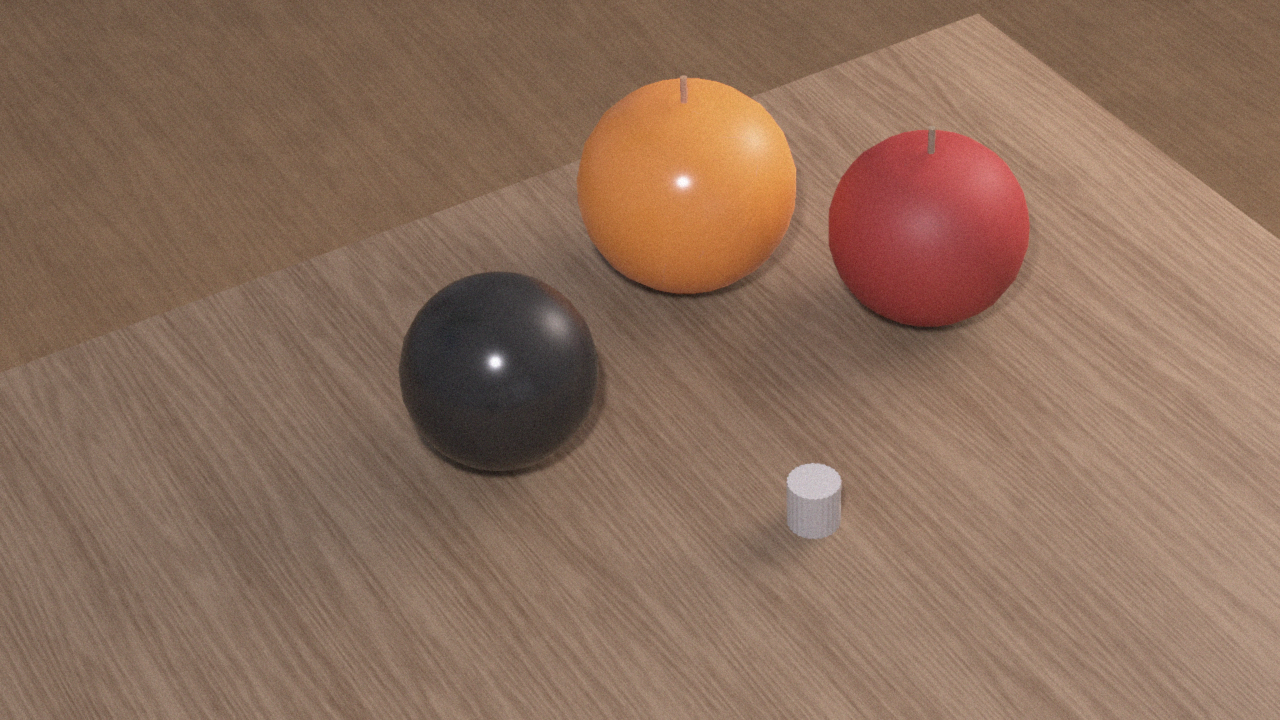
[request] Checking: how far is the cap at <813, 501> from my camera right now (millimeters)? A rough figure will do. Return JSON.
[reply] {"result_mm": 902}
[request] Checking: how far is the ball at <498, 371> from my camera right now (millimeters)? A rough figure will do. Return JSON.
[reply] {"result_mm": 899}
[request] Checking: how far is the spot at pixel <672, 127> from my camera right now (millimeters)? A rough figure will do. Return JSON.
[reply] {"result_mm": 973}
